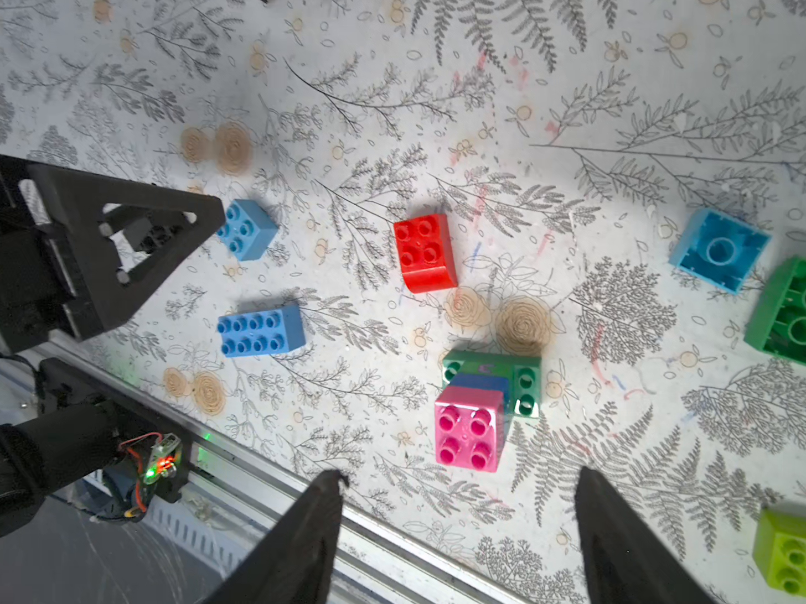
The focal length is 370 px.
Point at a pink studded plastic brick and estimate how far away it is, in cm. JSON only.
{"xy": [469, 410], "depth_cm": 18.1}
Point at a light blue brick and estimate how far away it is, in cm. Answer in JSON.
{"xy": [248, 233], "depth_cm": 27.5}
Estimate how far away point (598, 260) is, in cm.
22.9
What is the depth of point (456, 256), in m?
0.255
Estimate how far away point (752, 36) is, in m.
0.195
